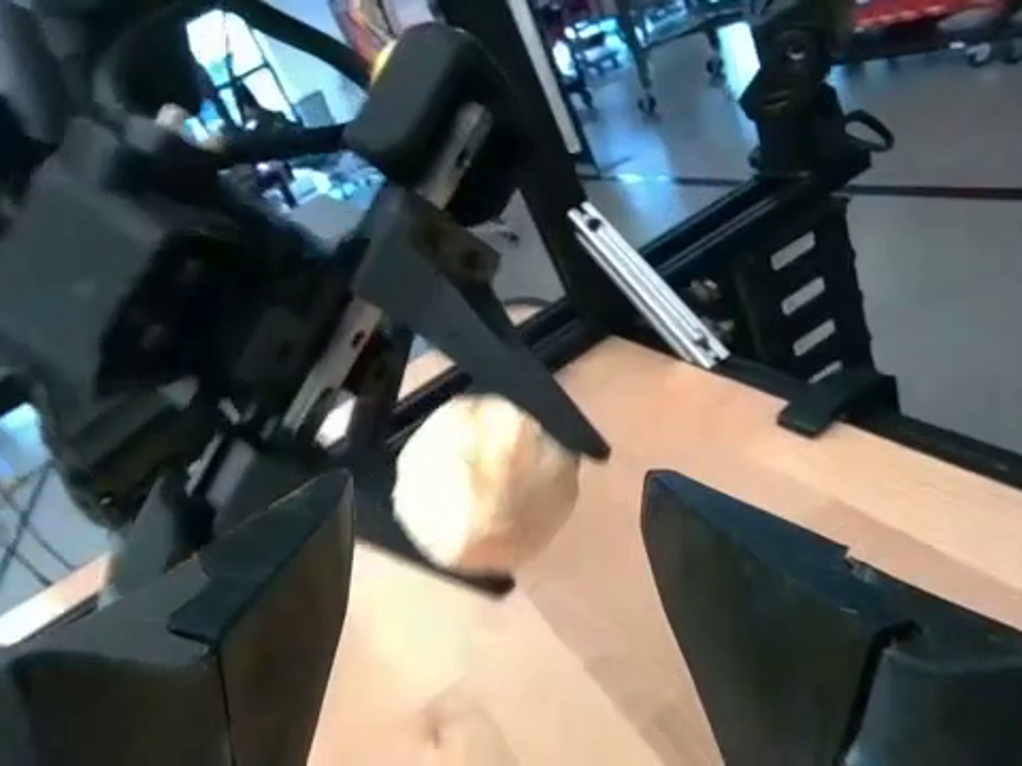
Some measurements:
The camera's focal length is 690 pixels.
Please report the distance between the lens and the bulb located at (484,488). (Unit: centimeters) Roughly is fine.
Approx. 16 centimeters

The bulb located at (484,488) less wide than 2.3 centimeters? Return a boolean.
False

